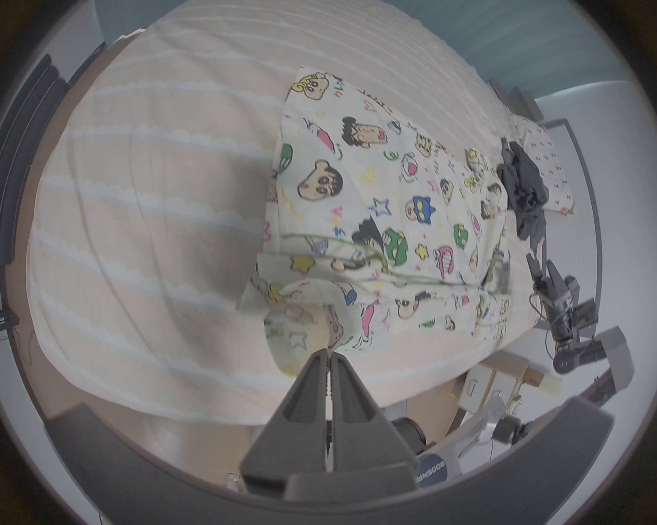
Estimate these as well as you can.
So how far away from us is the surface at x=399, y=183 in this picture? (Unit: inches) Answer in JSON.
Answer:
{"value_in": 8.2}
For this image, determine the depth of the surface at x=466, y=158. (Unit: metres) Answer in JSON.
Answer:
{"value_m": 0.300}
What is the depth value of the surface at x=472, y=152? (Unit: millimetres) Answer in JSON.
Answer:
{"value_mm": 284}
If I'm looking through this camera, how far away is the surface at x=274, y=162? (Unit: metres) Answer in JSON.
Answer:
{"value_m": 0.165}
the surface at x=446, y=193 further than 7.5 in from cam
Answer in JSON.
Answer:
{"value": true}
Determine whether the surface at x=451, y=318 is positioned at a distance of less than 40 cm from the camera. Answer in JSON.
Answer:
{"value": true}
